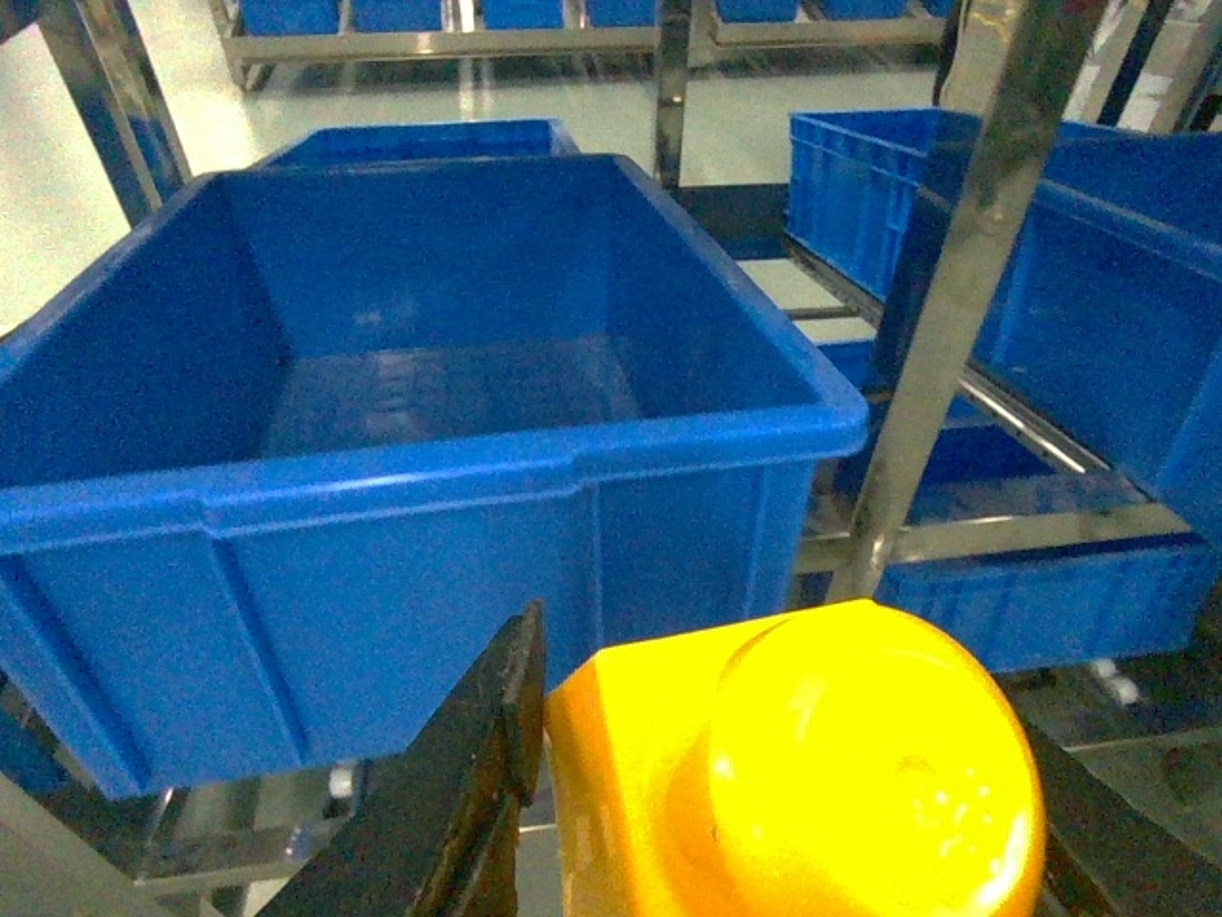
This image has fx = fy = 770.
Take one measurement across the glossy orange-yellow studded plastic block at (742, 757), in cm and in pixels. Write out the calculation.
Actual size ≈ 5.1 cm
Edges: (552, 757), (1033, 757)
Size in the image = 1033 - 552 = 481 px
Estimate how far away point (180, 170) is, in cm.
94.2
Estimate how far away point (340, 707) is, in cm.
33.4
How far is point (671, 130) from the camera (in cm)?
103.5
